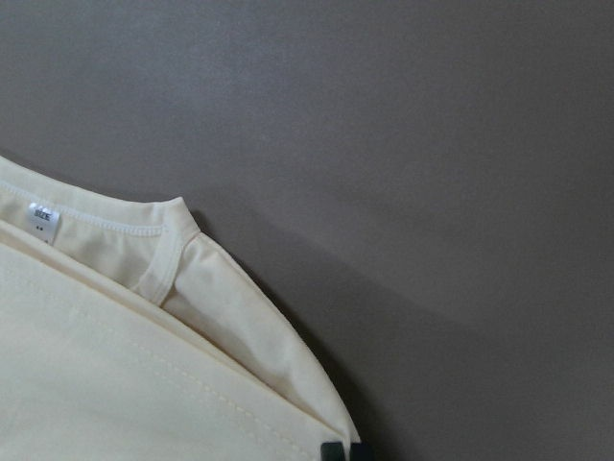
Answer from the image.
Q1. Depth to the spot at pixel [416, 150], please.
A1. 19.1 cm.

Q2. Range to the spot at pixel [404, 440]?
A2. 18.6 cm.

Q3. Say whether the spot at pixel [134, 176] sits closer to the lens than the spot at pixel [365, 253] does. Return a boolean.
A3. False

Q4. The spot at pixel [362, 90] closer than 50 cm to the lens? Return a boolean.
A4. True

Q5. what is distance of the spot at pixel [163, 94] to the camera
A5. 22.3 cm.

Q6. For this image, determine the depth of the spot at pixel [170, 334].
A6. 19.7 cm.

Q7. Give an estimate of the distance between the spot at pixel [416, 150] and the spot at pixel [170, 334].
A7. 13.5 cm.

Q8. Using depth, how far is the spot at pixel [404, 440] from the spot at pixel [134, 176]?
A8. 17.7 cm.

